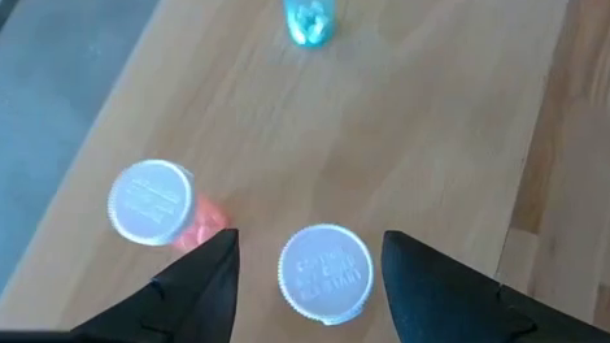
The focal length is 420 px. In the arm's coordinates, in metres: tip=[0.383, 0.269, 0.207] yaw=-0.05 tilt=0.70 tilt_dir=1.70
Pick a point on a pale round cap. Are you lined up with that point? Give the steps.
Pale round cap: at (325, 265)
Going straight down, the gripper lands at: (321, 255)
Offset right in the picture ≈ 0.000 m
Offset up in the picture ≈ -0.003 m
Picture right, in the arm's axes = (cos(yaw), sin(yaw)) = (cos(-0.05), sin(-0.05)) = (0.999, -0.050)
Picture up, in the arm's axes = (-sin(yaw), cos(yaw)) = (0.050, 0.999)
Move = offset right · picture right + offset up · picture up = 0.000 · (0.999, -0.050) + (-0.003) · (0.050, 0.999) = (0.000, -0.003) m
New position = tip + move = (0.383, 0.269) + (0.000, -0.003) = (0.383, 0.266) m
Distance to move = √(0.000² + (-0.003)²) = 0.003 m
Lined up (within 0.02 m)? 0.003 < 0.02, so yes
